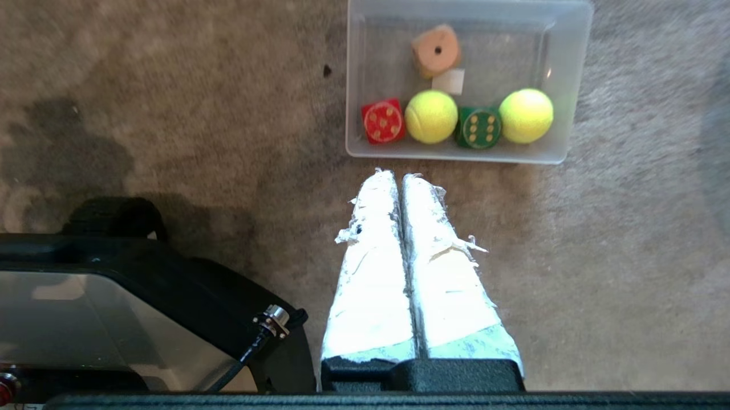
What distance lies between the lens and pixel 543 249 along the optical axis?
1.820 ft

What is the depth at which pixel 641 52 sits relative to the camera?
477 mm

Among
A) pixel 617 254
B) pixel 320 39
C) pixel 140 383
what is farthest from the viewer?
pixel 617 254

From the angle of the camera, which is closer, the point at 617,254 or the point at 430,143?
the point at 430,143

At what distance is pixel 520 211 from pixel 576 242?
0.104 metres

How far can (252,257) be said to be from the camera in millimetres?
566

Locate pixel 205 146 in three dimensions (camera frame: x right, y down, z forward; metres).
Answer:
(-0.227, -0.090, 0.520)

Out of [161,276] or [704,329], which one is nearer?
[161,276]

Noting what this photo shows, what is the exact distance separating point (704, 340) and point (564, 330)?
0.797 ft

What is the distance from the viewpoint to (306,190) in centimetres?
53.4

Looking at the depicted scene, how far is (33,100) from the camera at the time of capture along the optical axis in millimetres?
506

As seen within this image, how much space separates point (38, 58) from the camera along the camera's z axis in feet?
1.609

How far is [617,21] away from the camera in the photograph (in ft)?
1.534

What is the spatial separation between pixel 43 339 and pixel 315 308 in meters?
0.339

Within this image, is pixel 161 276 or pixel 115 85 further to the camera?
pixel 115 85

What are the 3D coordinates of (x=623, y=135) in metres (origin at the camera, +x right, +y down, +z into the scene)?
(0.359, -0.103, 0.508)

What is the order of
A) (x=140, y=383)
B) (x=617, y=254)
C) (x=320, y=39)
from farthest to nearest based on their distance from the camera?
1. (x=617, y=254)
2. (x=320, y=39)
3. (x=140, y=383)

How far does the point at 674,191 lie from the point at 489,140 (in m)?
0.314

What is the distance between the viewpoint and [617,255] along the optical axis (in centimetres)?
56.1

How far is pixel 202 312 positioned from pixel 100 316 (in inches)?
3.13

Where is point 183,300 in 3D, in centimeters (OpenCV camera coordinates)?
(-16.7, 8.3, 33.6)

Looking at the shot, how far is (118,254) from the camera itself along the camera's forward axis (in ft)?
1.095

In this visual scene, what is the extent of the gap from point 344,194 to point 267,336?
0.775ft
